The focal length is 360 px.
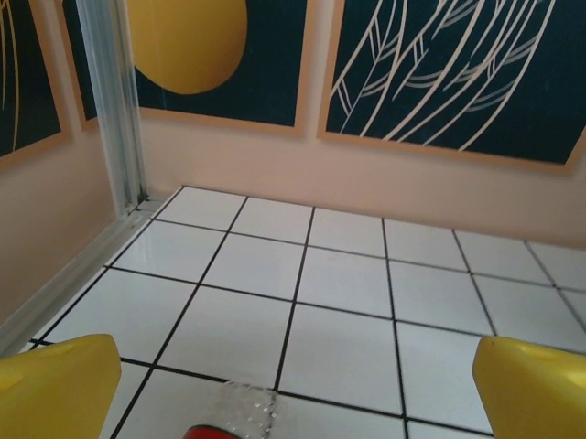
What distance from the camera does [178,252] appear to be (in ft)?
1.352

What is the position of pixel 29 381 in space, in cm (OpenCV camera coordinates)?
(-4.8, 3.0, 6.6)

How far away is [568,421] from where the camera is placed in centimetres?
6.5

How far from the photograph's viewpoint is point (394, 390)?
28.9 centimetres

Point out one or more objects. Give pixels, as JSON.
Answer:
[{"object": "clear bottle", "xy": [243, 406]}]

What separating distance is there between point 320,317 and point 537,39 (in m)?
0.383

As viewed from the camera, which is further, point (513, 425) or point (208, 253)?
point (208, 253)

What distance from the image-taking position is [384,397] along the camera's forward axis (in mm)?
283

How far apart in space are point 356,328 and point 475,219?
28.2cm

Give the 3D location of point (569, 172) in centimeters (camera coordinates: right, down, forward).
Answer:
(35.8, -6.3, 46.1)

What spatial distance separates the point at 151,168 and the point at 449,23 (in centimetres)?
43.5

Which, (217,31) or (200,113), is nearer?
(217,31)

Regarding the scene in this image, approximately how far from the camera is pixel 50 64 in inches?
14.89

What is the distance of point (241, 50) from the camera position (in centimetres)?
44.2

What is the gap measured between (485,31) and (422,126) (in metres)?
0.119

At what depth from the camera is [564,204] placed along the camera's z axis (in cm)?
48.3

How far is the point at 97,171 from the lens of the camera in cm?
47.9

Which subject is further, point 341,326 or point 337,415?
point 341,326
